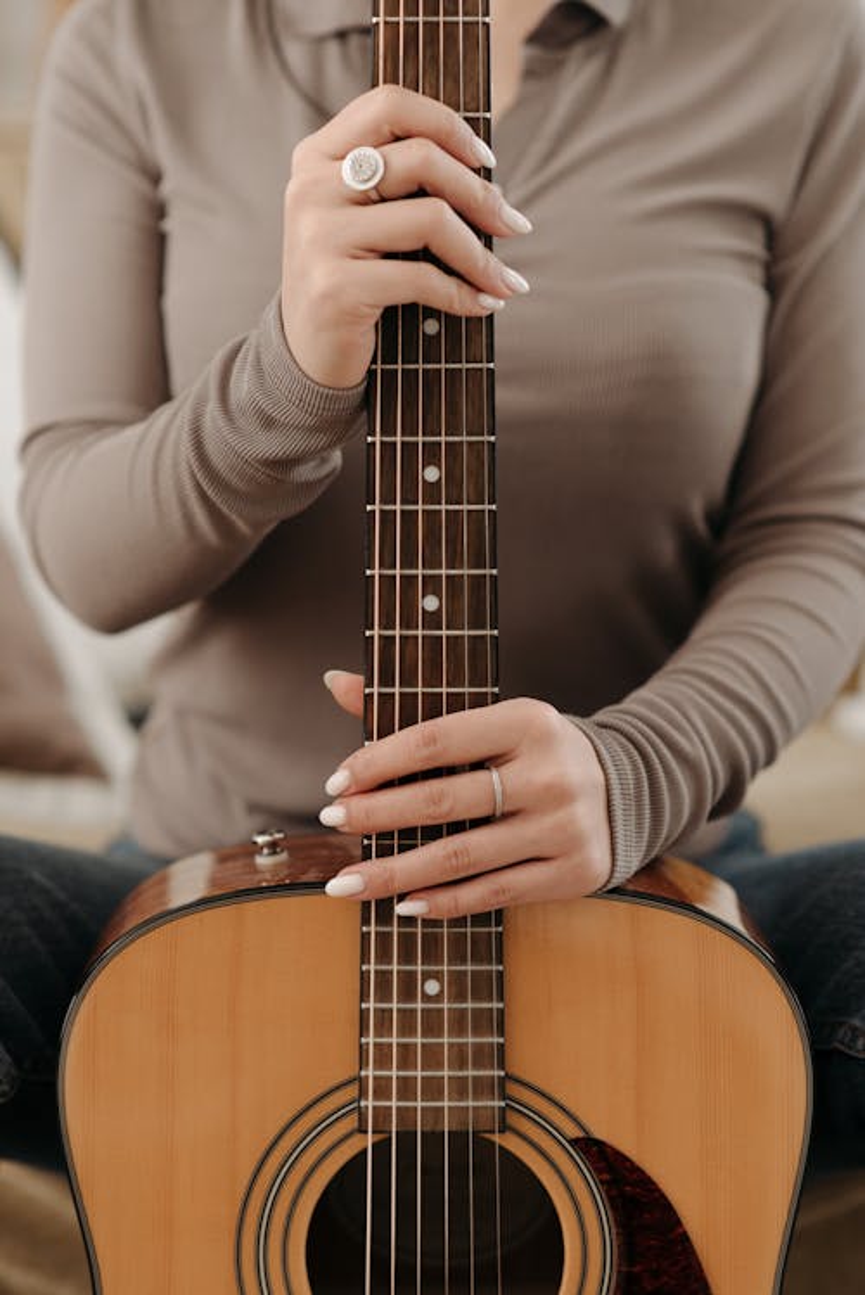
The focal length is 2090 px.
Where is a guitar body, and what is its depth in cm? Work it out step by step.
Location: (564, 1159)
Edge pixels: (61, 1086), (808, 1112)
Apparent span = sqrt((808 - 61)^2 + (1112 - 1086)^2) = 747 px
True span: about 29.2 cm
Distance from the camera = focal length * true span / apparent span = 2090 * 29.2 / 747 = 81.7 cm
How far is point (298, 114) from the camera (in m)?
0.985
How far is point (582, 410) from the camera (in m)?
0.976
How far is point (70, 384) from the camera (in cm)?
98.2
